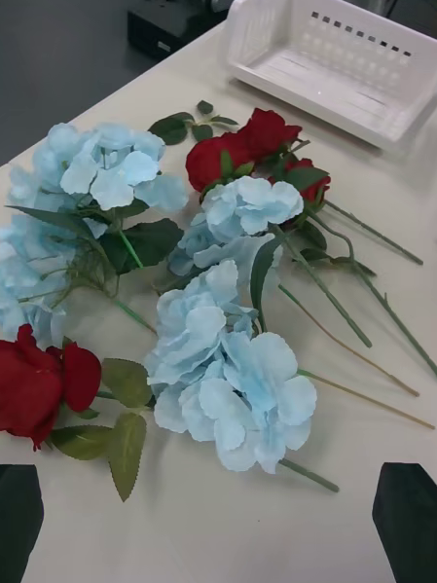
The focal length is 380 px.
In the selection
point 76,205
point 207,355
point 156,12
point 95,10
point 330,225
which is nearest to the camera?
point 207,355

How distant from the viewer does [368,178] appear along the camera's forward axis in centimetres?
60.6

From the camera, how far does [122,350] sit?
364 millimetres

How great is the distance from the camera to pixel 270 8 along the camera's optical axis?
2.307 feet

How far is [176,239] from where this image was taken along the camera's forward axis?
1.380 feet

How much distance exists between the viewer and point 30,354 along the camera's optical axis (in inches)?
11.07

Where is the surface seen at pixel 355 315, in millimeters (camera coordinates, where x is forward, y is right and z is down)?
(444, 158, 28)

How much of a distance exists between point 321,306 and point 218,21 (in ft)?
7.76

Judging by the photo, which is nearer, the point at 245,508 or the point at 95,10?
the point at 245,508

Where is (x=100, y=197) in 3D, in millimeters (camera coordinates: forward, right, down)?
(310, -97, -78)

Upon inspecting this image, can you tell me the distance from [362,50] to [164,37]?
1691 mm

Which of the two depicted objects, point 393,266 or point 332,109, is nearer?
point 393,266

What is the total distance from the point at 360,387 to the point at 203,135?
417 millimetres

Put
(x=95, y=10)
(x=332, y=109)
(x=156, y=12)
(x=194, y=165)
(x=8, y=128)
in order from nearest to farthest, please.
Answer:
1. (x=194, y=165)
2. (x=332, y=109)
3. (x=8, y=128)
4. (x=156, y=12)
5. (x=95, y=10)

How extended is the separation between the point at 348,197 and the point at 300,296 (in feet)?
0.71

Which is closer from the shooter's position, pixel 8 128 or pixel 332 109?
pixel 332 109

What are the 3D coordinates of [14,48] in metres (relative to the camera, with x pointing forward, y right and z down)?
(2.036, -1.126, -1.344)

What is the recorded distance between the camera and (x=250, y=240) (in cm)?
34.1

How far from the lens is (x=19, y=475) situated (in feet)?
0.32

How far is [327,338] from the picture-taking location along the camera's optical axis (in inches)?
16.51

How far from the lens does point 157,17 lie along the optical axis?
2097 mm

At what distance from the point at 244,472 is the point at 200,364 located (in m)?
0.11

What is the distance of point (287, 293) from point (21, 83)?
2.09 meters
